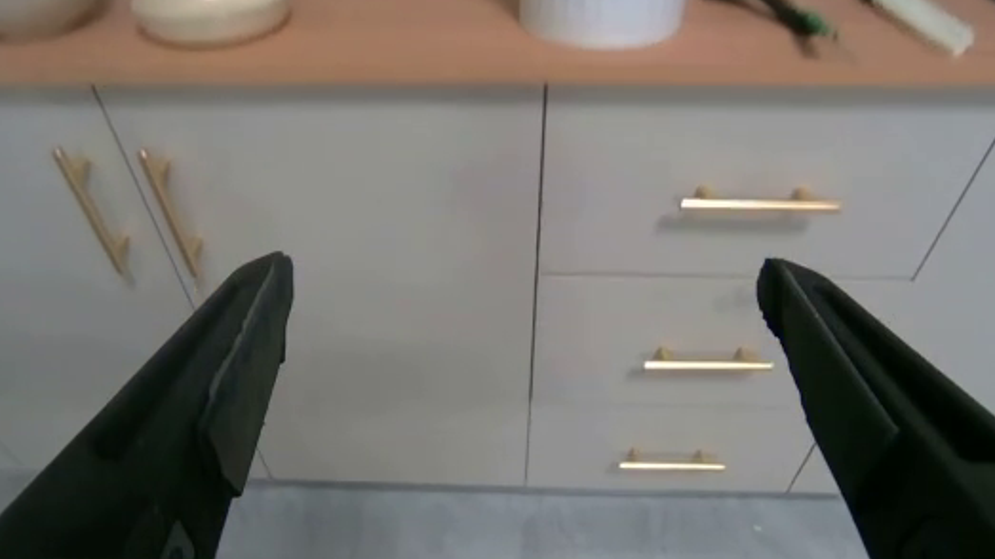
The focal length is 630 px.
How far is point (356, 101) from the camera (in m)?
0.505
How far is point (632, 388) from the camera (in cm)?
74.9
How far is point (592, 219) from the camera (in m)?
0.581
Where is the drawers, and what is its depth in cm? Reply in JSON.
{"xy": [735, 158], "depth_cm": 53.5}
